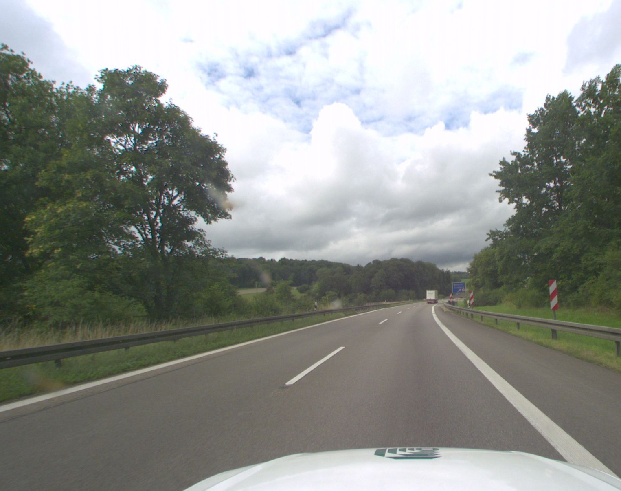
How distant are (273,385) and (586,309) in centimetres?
2115

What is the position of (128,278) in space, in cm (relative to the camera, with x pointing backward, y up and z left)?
(-1879, -151, 731)

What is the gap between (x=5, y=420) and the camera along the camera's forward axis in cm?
613

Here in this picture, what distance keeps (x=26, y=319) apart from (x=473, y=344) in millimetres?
17763

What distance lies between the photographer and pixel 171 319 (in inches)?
783

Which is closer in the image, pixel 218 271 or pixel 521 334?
pixel 521 334

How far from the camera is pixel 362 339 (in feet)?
48.4

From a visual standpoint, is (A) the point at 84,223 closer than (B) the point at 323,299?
Yes

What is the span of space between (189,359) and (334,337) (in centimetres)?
621

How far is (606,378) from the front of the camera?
6004mm

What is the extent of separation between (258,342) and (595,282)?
18.5m

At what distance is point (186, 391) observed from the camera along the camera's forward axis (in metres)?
7.15

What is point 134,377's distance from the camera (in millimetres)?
8901

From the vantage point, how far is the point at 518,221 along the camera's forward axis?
91.6ft

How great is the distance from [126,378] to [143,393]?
1961mm

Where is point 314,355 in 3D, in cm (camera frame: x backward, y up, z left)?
(-1063, -295, -15)

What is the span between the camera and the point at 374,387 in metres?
6.54

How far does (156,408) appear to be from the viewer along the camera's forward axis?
6.15 meters

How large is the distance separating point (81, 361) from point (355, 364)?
6175 millimetres

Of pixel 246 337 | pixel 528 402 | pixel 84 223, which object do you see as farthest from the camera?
pixel 84 223

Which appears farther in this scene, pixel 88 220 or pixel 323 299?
pixel 323 299

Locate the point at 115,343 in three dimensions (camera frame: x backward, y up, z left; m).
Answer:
(-10.67, -2.41, 4.53)

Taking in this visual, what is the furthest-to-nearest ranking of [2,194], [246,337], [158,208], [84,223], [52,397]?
[2,194] > [158,208] > [84,223] > [246,337] > [52,397]
